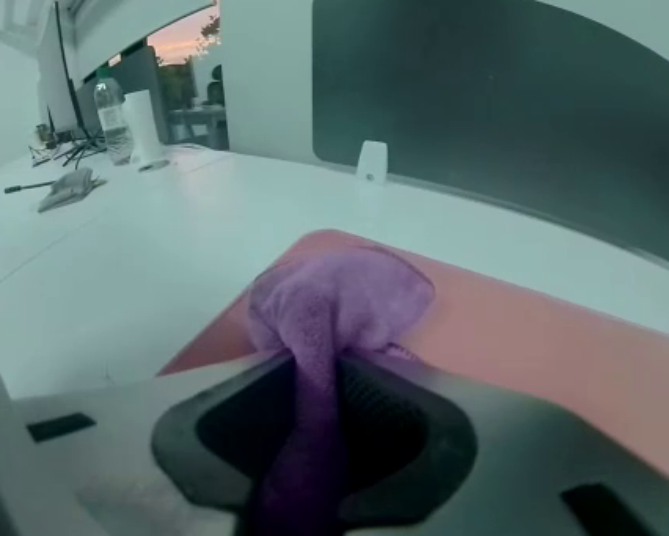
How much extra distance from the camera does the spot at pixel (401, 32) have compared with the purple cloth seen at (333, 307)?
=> It's 0.065 m farther away.
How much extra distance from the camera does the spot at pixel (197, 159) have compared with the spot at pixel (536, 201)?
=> It's 0.148 m farther away.
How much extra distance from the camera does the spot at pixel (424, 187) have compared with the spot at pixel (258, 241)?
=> It's 0.096 m farther away.
